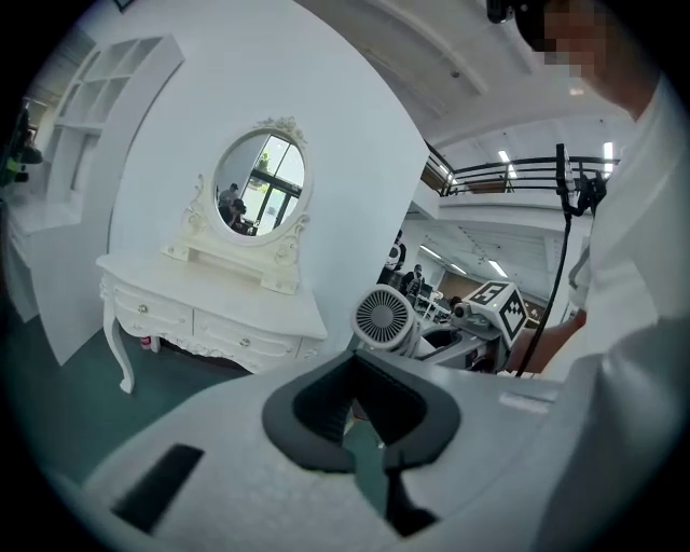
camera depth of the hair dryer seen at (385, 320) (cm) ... 18
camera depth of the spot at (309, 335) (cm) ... 59
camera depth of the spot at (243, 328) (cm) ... 49
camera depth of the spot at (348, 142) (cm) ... 78
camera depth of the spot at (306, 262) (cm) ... 91
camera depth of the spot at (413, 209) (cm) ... 293
